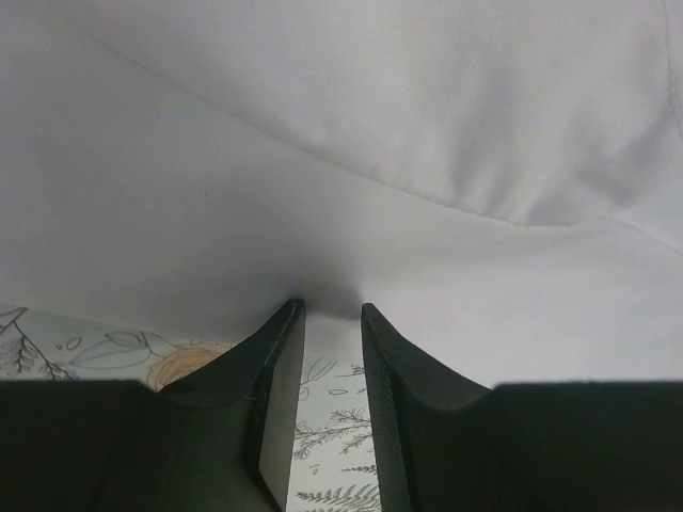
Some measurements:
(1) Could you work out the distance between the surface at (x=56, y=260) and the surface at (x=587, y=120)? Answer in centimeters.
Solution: Best guess: 17.0 cm.
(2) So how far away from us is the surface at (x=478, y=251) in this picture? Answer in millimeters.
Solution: Close to 157 mm.
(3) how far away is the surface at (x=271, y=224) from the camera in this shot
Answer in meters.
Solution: Around 0.130 m.
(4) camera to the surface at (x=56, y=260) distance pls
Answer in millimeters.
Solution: Around 119 mm.
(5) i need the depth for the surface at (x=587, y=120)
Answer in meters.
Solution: About 0.136 m.
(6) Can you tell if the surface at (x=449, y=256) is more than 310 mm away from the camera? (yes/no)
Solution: No
